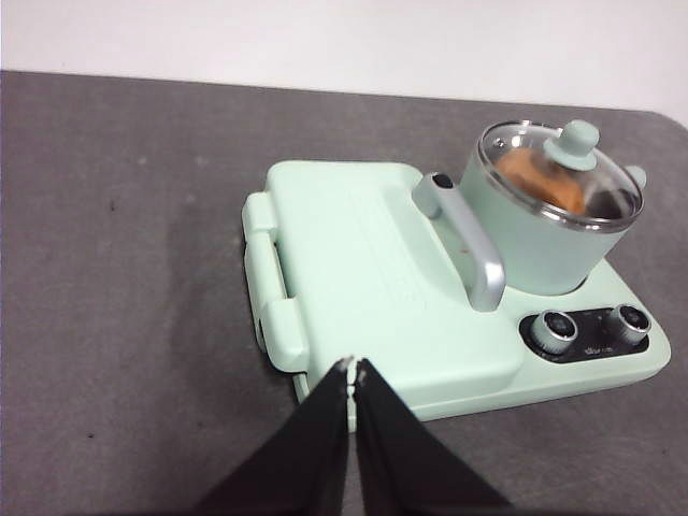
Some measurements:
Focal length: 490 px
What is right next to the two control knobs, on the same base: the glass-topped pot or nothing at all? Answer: The glass-topped pot
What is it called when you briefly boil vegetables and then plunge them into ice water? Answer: Blanching
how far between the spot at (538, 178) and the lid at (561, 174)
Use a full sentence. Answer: The Euclidean distance from the spot at (538, 178) to the lid at (561, 174) measures 21 mm.
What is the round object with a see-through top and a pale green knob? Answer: A small cooking pot
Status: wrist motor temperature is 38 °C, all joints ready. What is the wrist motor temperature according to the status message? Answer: The wrist motor temperature is 38 °C.
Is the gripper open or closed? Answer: The gripper looks closed, with its dark fingertips together.
